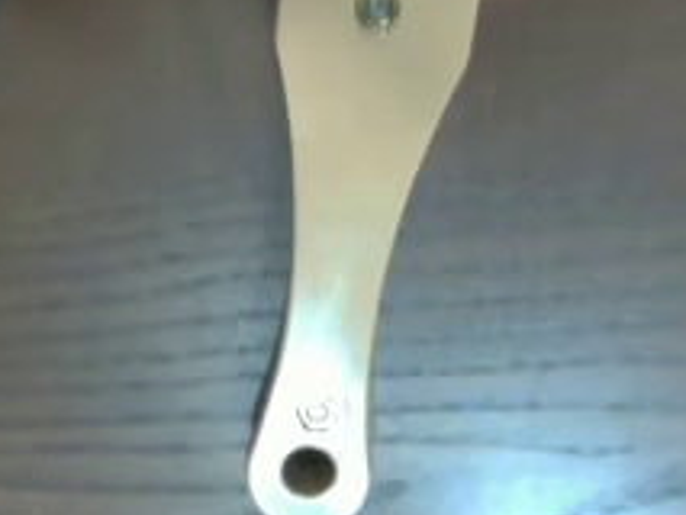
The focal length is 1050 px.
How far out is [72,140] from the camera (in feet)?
0.666

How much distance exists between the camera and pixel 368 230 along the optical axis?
19.3 centimetres

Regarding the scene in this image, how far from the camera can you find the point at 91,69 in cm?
20.0

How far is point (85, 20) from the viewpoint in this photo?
19.8cm

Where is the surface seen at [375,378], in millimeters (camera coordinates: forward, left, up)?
(216, -6, -25)

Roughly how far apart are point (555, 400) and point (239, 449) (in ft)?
0.217

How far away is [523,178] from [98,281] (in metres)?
0.086

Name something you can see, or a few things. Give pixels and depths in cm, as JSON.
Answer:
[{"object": "scraper handle", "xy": [333, 178], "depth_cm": 19.1}]

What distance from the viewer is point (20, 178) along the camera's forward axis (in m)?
0.205

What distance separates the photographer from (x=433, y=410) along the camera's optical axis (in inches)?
8.55

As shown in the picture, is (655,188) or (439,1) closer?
(439,1)

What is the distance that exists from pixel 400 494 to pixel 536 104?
85 millimetres

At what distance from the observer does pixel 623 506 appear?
8.75 inches

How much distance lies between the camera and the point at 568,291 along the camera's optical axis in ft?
0.691

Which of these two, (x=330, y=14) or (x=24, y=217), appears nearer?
(x=330, y=14)

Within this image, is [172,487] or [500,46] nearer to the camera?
[500,46]

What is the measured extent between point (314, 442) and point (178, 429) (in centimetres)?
3.3

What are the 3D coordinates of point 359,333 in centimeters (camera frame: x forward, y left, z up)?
(19.8, -0.3, -1.4)
